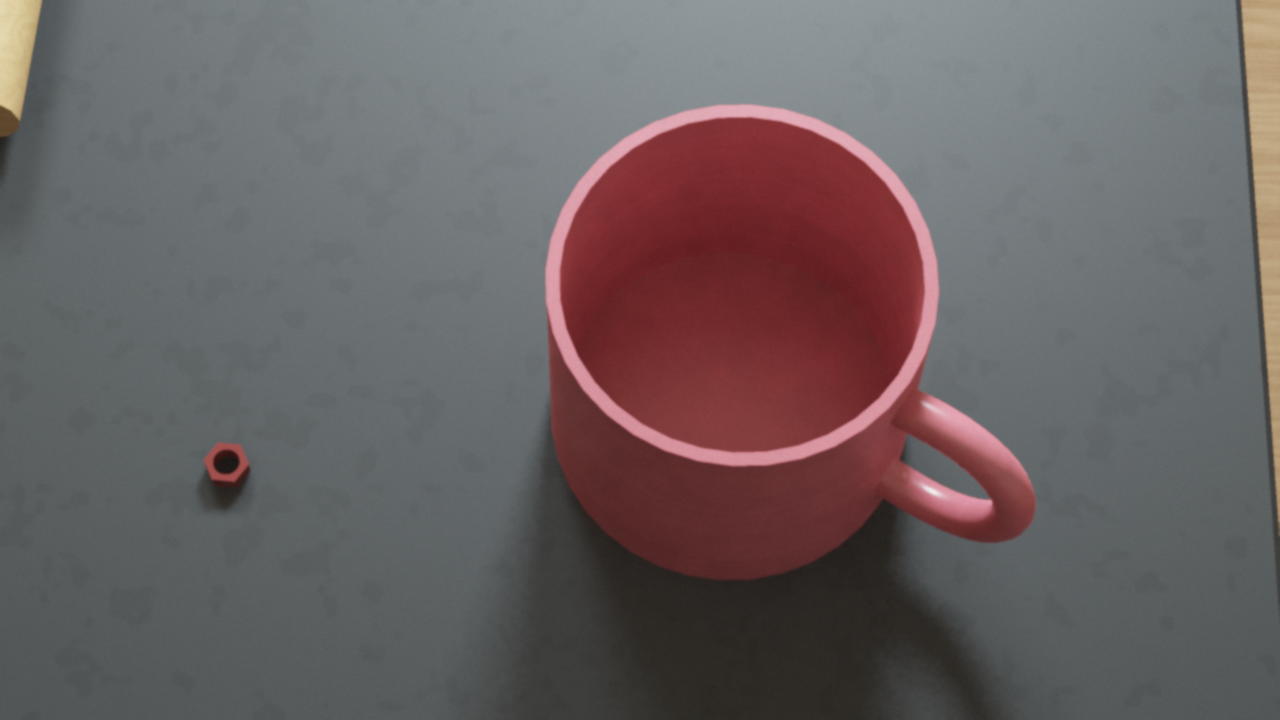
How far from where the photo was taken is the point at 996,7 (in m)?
0.826

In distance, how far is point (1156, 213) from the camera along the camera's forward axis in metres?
0.805

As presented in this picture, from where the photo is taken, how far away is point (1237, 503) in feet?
2.545

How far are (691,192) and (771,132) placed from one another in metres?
0.036

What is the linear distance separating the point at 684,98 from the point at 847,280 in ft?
0.234

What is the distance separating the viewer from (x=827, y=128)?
2.371ft

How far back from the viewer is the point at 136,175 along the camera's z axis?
2.643ft

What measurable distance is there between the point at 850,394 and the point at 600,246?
7.6 centimetres

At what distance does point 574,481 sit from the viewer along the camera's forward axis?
766mm

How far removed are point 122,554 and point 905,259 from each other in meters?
0.203

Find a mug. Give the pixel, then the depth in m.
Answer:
(753,347), 0.785 m

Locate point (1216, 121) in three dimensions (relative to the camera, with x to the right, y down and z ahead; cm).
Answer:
(14.9, -6.2, 81.5)

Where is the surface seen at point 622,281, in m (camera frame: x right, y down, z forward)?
(-0.004, -0.020, 0.787)

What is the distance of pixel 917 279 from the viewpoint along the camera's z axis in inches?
28.41

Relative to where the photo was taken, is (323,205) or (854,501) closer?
(854,501)

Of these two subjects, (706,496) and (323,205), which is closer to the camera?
(706,496)

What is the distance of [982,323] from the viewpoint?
2.601 feet
